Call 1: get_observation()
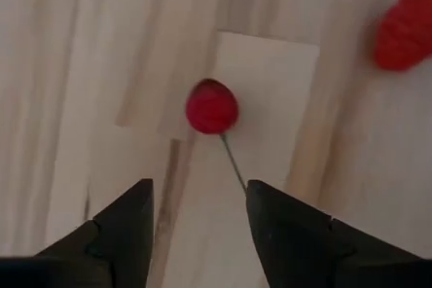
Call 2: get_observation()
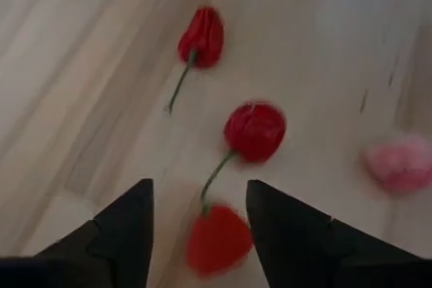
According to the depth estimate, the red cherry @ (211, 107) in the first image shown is 12.6 centimeters from the camera.
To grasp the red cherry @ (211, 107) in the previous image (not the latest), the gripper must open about 2.3 centimeters.
